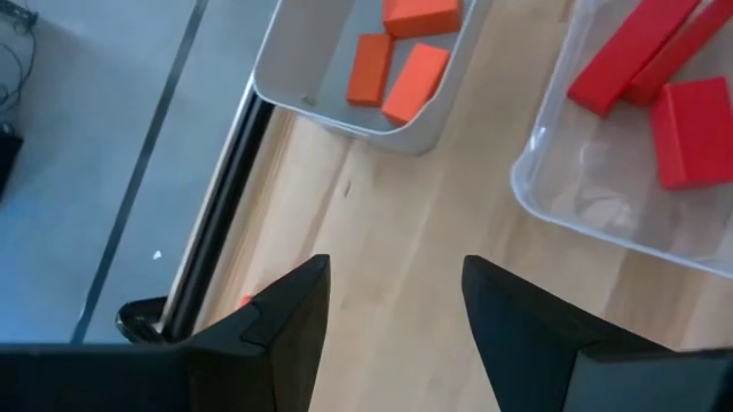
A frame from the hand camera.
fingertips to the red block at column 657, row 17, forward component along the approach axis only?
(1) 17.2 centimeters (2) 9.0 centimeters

1

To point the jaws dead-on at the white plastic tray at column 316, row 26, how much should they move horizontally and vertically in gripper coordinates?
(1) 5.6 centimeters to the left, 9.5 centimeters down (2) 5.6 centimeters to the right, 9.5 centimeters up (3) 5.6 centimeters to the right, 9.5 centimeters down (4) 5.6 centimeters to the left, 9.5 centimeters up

4

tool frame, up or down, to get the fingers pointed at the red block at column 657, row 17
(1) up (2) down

1

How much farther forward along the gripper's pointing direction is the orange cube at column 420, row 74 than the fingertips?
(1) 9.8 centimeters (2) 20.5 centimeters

2

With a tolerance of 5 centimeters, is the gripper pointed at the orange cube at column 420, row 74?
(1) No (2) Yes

1

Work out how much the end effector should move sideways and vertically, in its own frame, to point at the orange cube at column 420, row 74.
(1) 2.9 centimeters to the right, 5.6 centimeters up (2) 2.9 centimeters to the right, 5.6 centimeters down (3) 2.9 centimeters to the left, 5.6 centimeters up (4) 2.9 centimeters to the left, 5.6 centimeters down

1

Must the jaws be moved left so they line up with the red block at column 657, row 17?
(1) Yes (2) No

2

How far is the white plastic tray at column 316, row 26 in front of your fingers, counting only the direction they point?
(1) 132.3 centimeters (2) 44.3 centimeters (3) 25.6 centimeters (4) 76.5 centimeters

3

